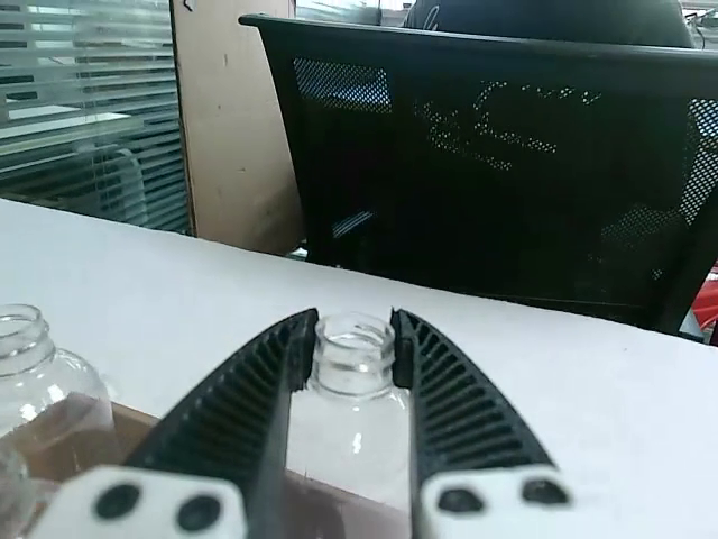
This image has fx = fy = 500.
**How far into the scene is point (150, 18), counting from the camera, in centimetres? Number only.**
96.2

**For this image, determine the depth of point (205, 475). Give it in centimetres. Number only.**
8.2

**What's the range from the camera to point (654, 487), in centimetres? Number only.**
25.4

**What's the z-distance of point (360, 297) from the camera, in centimetres? Number only.**
41.9

**Depth reading at point (178, 17), in centimetres? Number only.**
89.3

**From where this photo was taken, how far away is point (535, 347), in centimetres? Number only.**
36.6

